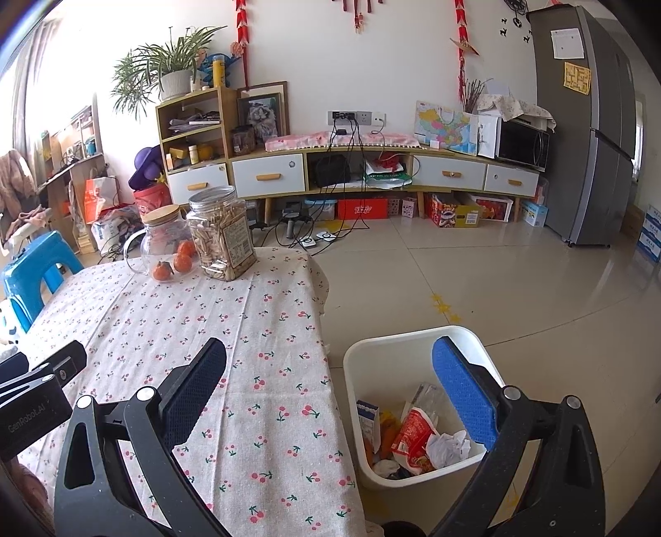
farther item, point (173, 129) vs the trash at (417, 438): point (173, 129)
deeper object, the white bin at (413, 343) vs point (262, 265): point (262, 265)
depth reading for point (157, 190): 1.201m
